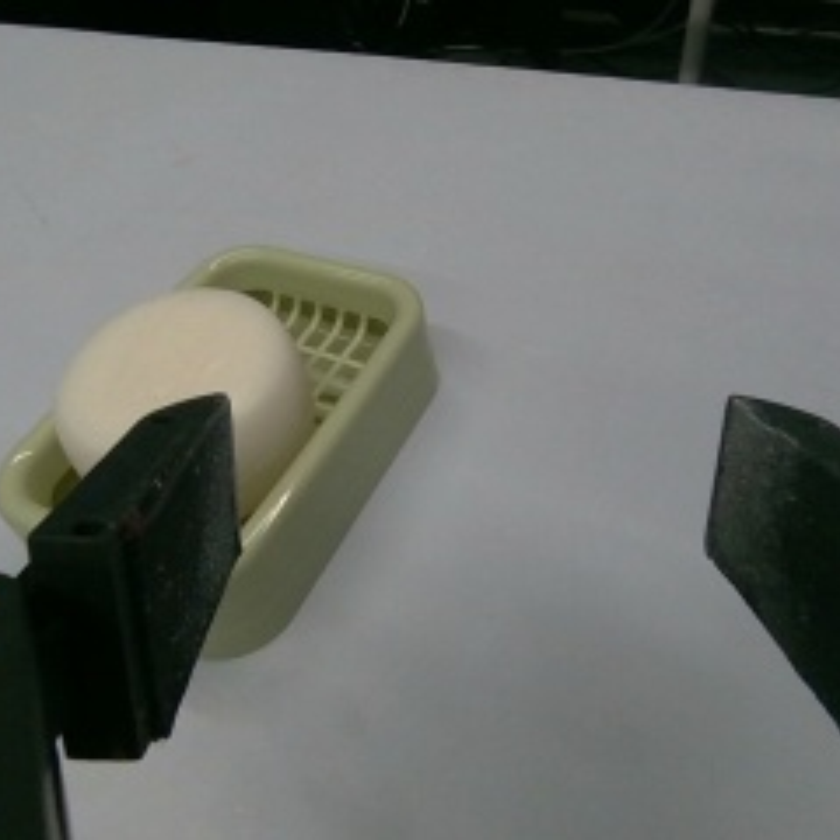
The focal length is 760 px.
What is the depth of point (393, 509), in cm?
22.1
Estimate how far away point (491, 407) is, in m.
0.242
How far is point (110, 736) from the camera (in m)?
0.071
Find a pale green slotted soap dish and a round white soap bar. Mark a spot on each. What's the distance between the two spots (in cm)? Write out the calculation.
Pale green slotted soap dish: pixel (348, 309), depth ≈ 24.8 cm
Round white soap bar: pixel (197, 341), depth ≈ 20.1 cm
Difference in the image plane ≈ 3.9 cm
Depth difference = 24.8 - 20.1 = 4.7 cm
Total distance = sqrt(difference in the image plane^2 + depth difference^2) = sqrt(3.9^2 + 4.7^2) = 6.1 cm
